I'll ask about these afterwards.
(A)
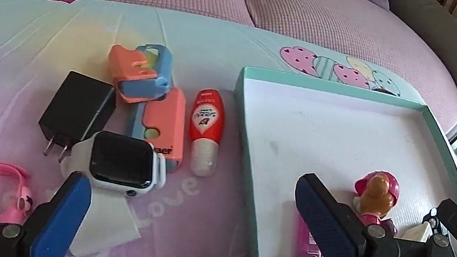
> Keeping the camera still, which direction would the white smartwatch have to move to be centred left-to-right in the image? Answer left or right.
right
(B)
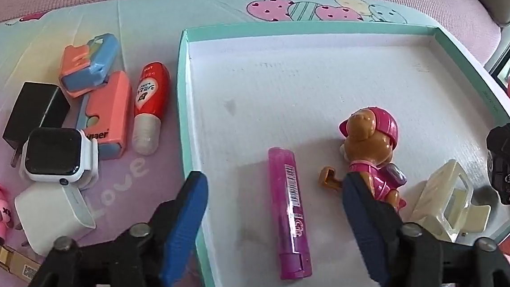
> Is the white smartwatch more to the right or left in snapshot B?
left
